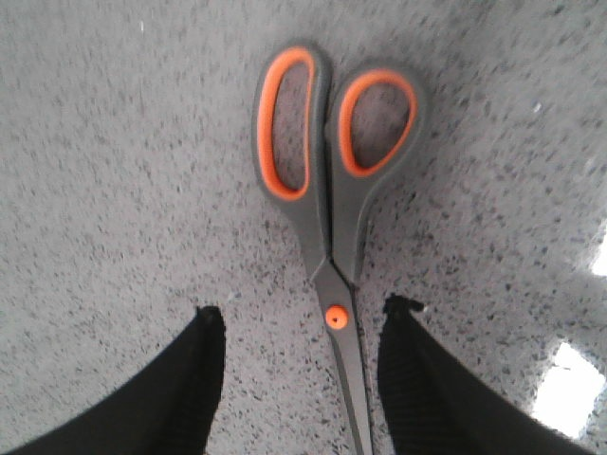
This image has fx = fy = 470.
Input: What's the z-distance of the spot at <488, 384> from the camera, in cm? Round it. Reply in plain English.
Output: As far as I can tell, the spot at <488, 384> is 18 centimetres from the camera.
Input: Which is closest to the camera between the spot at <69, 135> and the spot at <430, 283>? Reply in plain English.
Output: For the spot at <69, 135> versus the spot at <430, 283>, closer to the camera is the spot at <430, 283>.
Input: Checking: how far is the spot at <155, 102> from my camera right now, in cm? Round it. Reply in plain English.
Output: Along the camera's viewing axis, the spot at <155, 102> is 24 centimetres out.
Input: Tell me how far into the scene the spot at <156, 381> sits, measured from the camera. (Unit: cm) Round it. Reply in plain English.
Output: From the lens, the spot at <156, 381> is about 8 centimetres away.
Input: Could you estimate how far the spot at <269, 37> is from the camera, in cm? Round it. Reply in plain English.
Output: The range from the camera to the spot at <269, 37> is 22 centimetres.
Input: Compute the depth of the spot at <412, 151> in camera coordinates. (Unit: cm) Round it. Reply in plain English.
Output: As far as I can tell, the spot at <412, 151> is 18 centimetres from the camera.
